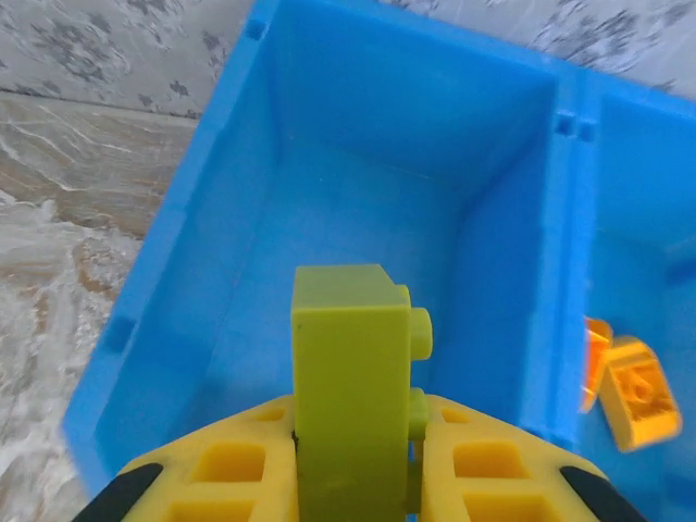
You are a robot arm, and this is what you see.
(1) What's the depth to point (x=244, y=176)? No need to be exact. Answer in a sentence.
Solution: From where the picture was taken, point (x=244, y=176) is about 0.21 metres away.
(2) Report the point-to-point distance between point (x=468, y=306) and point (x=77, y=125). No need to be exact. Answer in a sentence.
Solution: The Euclidean distance from point (x=468, y=306) to point (x=77, y=125) measures 0.27 metres.
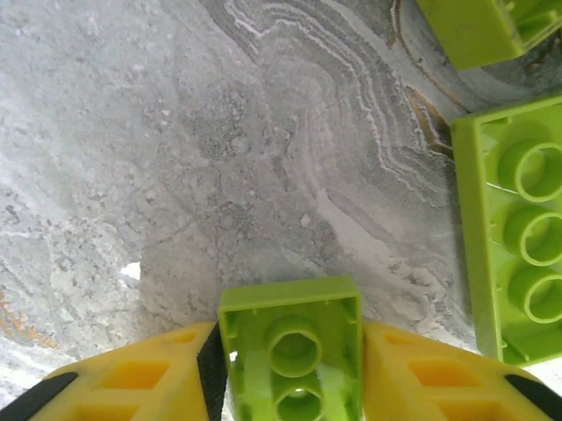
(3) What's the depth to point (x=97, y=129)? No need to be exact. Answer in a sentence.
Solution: From where the picture was taken, point (x=97, y=129) is about 0.08 metres away.
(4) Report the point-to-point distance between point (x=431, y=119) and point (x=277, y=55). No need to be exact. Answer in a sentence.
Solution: The Euclidean distance from point (x=431, y=119) to point (x=277, y=55) measures 0.04 metres.
